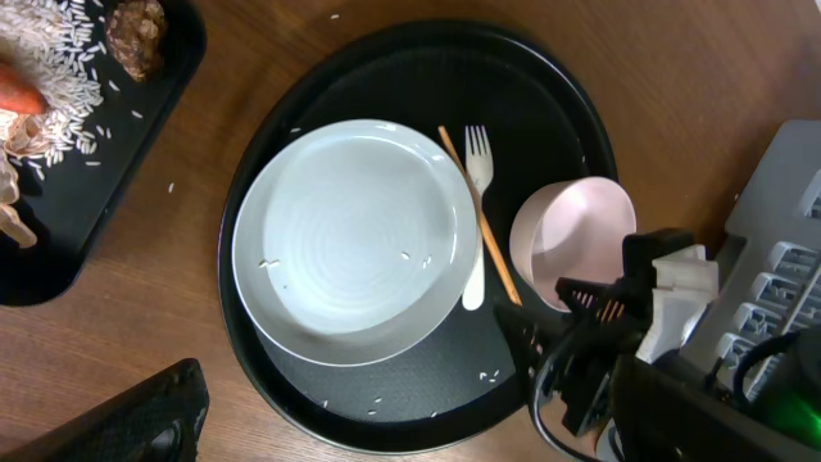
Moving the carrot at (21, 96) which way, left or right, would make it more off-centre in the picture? left
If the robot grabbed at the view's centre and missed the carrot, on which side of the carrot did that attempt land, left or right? right
